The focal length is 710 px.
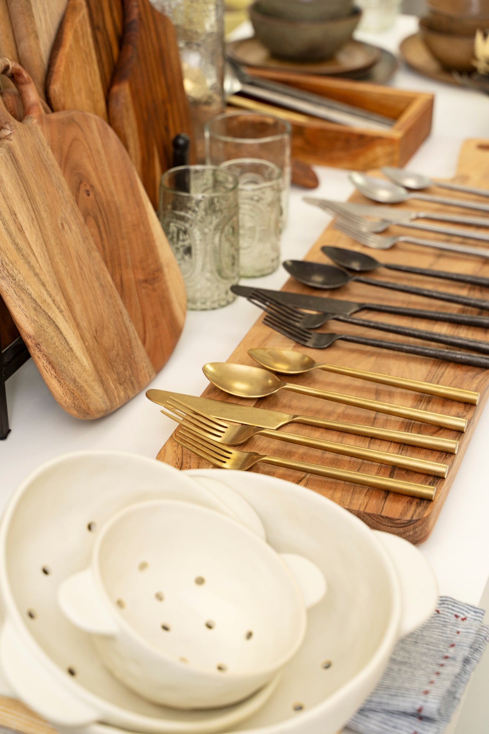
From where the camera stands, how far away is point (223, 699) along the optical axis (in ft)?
0.98

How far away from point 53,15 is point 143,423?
0.38 m

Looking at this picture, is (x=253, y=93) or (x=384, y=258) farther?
(x=253, y=93)

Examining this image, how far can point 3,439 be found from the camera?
1.93 feet

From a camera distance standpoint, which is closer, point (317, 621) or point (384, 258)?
point (317, 621)

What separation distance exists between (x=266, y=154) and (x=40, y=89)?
0.31 meters

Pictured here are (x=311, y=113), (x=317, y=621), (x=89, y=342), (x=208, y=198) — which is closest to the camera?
(x=317, y=621)

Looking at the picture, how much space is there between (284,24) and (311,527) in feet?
3.42

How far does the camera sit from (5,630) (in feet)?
0.93

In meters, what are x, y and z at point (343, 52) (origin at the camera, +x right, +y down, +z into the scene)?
(0.18, -0.57, 1.29)

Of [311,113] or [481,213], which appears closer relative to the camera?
[481,213]

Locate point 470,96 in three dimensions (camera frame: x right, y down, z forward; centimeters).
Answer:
(41, -49, 129)

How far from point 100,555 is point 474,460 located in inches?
14.1

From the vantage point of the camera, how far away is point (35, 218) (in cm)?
52

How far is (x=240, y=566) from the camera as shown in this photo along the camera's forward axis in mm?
352

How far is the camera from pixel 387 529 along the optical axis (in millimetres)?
489

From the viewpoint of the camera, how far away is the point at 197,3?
33.4 inches

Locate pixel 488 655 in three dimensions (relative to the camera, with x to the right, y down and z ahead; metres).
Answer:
(0.20, 0.24, 0.59)

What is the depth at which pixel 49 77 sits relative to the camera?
2.04ft

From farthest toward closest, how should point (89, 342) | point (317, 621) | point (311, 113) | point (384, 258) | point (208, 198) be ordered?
point (311, 113) > point (384, 258) > point (208, 198) > point (89, 342) > point (317, 621)

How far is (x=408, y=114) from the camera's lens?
1.05 meters

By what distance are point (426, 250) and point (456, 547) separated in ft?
1.40

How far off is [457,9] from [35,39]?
95 cm
